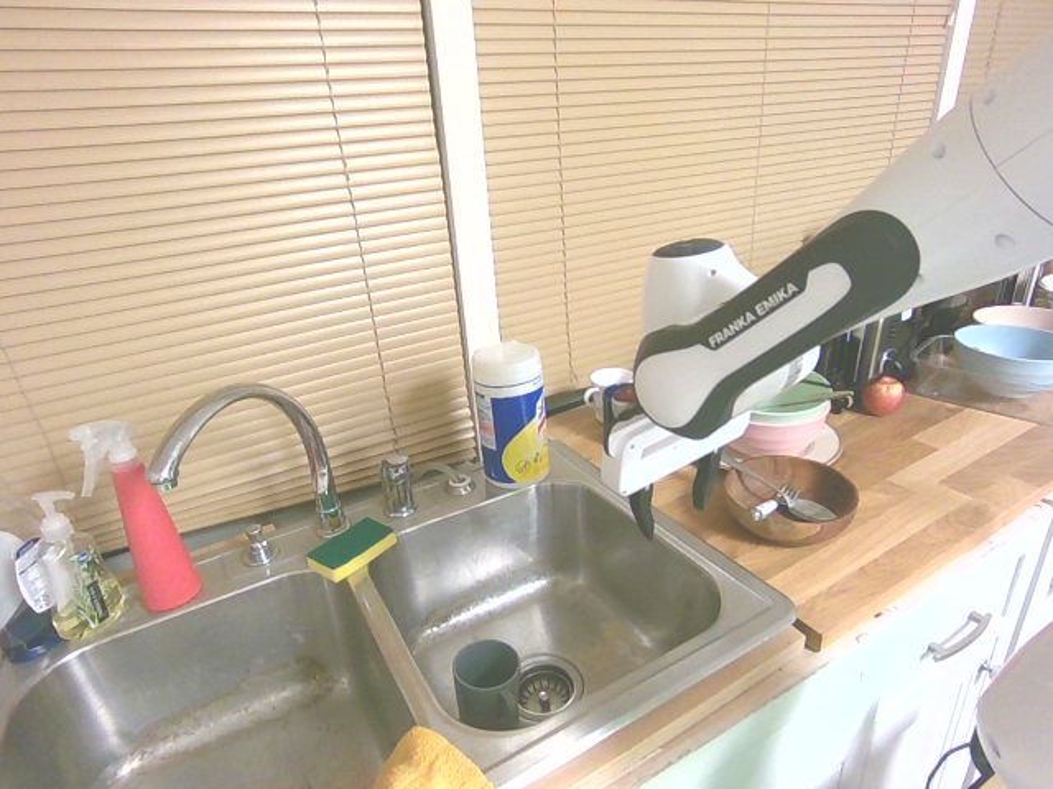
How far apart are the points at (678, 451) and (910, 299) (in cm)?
34.4
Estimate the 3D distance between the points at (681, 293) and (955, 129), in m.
0.260
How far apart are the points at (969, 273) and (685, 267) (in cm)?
24.6
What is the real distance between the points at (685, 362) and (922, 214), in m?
0.188
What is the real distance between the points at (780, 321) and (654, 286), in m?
0.194
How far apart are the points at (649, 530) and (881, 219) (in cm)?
46.1
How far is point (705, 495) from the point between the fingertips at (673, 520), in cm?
4.9
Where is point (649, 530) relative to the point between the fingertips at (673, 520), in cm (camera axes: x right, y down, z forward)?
-3.8, 0.4, -3.9
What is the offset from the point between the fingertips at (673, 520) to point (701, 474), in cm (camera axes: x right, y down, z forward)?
3.1, -5.8, -1.1
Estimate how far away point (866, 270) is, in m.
0.399
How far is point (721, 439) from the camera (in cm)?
75.3
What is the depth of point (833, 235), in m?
0.411
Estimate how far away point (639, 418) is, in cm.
68.5
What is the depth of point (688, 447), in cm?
72.7
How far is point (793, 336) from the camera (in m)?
0.444
